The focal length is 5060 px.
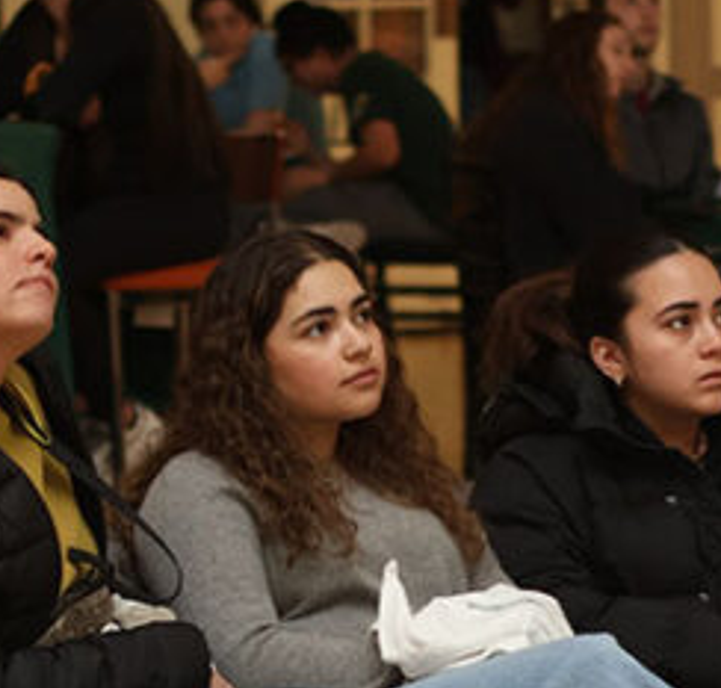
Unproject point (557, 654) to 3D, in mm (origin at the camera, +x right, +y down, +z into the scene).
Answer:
(192, 303, 4935)

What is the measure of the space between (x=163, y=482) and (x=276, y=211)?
25.4ft

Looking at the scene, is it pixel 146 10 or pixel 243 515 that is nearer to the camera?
pixel 243 515

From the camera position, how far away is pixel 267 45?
1491 centimetres

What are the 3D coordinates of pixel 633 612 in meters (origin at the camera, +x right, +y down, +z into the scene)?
(0.30, 0.29, 5.51)

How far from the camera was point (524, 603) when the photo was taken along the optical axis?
17.3 ft

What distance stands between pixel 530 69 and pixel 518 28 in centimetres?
924

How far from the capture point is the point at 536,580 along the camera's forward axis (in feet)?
18.4

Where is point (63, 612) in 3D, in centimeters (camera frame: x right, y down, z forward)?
(-30, 27, 509)

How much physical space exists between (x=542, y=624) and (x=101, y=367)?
618cm

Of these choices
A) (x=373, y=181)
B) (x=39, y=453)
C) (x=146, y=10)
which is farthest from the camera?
(x=373, y=181)

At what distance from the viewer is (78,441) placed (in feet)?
17.3

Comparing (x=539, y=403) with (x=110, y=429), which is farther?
(x=110, y=429)

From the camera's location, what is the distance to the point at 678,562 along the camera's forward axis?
5643 mm

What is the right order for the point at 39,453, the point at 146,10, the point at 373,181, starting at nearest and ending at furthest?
the point at 39,453 < the point at 146,10 < the point at 373,181

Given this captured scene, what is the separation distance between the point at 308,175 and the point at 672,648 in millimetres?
8931

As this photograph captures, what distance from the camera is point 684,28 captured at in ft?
56.3

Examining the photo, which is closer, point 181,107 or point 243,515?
point 243,515

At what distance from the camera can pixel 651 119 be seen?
12318 mm

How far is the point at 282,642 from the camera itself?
5.24m

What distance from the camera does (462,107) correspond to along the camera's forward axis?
18.4 metres

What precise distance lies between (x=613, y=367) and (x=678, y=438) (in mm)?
111

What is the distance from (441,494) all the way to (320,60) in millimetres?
9348
